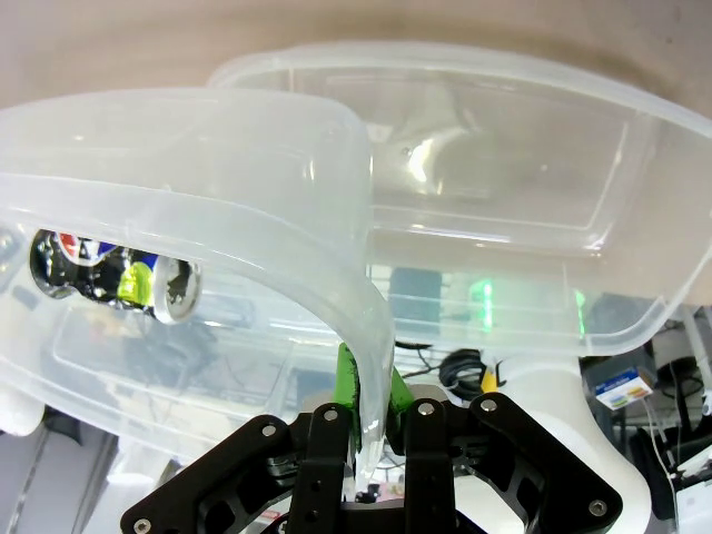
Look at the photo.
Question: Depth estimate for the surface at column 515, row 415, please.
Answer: 101 millimeters

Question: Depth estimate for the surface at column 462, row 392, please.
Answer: 778 millimeters

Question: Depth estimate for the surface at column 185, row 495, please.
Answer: 78 millimeters

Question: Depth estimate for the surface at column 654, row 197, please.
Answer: 280 millimeters

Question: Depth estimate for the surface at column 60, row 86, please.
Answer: 281 millimeters

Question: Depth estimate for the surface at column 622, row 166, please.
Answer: 269 millimeters

